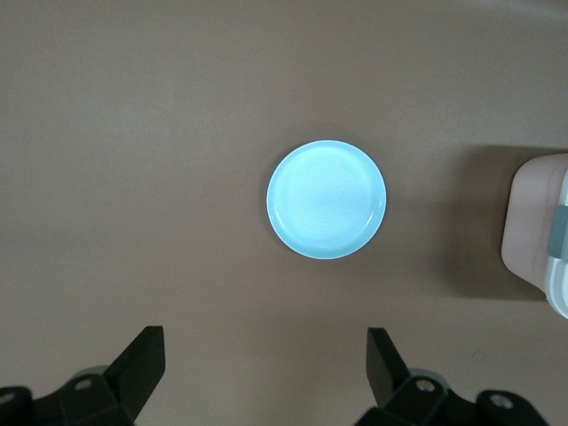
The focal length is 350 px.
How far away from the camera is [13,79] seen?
506mm

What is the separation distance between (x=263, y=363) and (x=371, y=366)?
0.500 metres

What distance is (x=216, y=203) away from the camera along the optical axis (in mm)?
547

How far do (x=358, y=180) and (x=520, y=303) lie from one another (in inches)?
14.27

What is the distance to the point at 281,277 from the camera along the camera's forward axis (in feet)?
1.870

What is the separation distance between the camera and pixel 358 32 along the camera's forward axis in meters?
0.512

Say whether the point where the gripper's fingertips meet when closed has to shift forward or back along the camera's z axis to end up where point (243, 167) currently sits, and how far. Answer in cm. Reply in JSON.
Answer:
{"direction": "forward", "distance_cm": 37.5}

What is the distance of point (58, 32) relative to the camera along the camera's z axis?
49.8 cm

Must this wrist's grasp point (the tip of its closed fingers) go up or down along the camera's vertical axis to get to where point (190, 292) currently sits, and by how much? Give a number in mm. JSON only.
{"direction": "down", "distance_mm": 63}

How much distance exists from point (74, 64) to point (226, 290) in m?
0.415

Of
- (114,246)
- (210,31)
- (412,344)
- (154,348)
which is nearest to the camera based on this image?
(154,348)

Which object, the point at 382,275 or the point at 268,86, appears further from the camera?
the point at 382,275

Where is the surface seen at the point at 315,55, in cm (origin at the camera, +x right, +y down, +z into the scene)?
(4.3, -24.3, 51.6)

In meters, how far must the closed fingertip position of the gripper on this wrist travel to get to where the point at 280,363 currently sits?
0.472

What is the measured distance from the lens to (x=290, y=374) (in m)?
0.599

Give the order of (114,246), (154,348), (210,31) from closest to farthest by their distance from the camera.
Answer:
(154,348), (210,31), (114,246)

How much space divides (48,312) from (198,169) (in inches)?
13.73

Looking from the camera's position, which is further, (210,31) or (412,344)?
(412,344)

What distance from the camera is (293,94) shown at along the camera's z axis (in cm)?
52.4

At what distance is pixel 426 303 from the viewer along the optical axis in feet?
1.924

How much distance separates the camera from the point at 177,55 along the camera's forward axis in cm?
50.9

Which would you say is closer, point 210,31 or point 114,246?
point 210,31

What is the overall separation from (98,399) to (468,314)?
2.061 feet

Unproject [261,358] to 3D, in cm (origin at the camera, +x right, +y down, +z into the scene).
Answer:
(-4.4, 24.6, 59.3)

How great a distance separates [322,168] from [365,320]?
271 mm

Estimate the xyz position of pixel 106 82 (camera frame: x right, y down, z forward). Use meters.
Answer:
(-0.270, -0.202, 0.512)

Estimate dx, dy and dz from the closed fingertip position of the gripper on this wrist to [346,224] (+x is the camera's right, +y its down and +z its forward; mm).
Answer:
(106, -49, 390)
